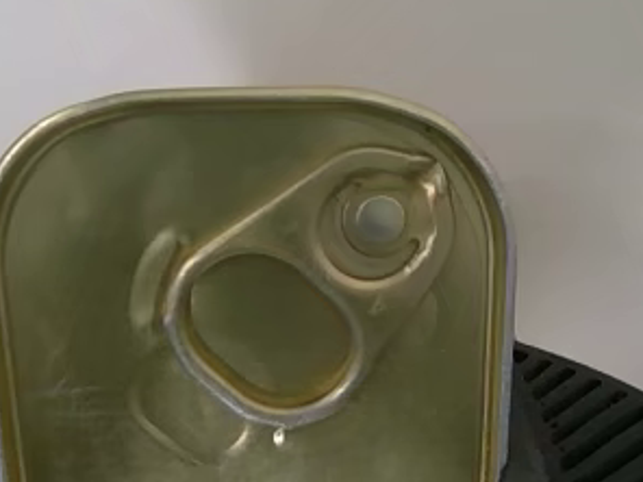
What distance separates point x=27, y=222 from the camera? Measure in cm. 8.3 cm.
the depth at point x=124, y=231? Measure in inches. 3.3 in.
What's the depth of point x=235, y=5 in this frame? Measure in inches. 7.4 in.
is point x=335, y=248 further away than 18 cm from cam No.
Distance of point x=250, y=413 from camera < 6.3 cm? No.
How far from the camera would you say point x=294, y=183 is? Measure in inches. 3.4 in.
